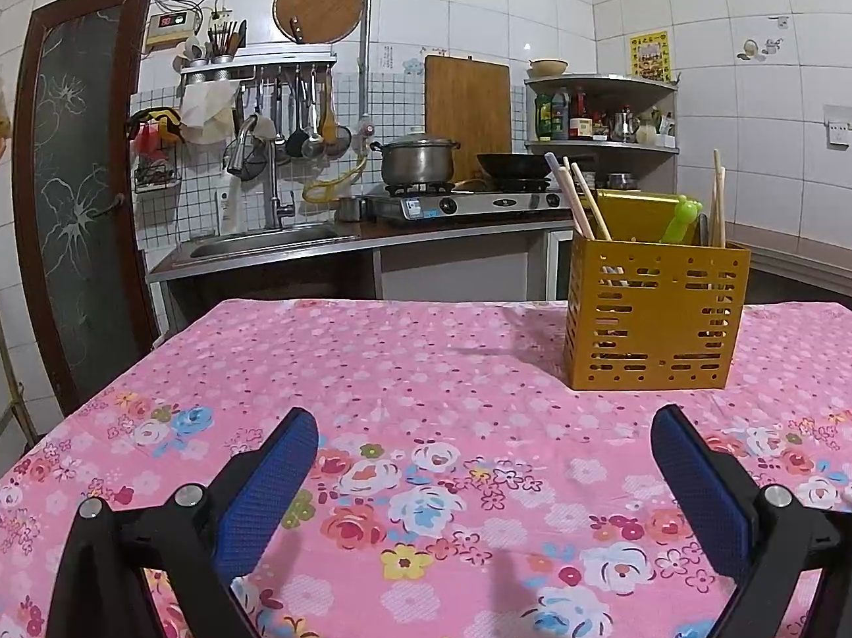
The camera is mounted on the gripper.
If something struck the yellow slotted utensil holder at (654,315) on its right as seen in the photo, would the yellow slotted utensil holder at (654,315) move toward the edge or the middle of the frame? the middle
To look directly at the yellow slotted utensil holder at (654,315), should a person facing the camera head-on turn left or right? left
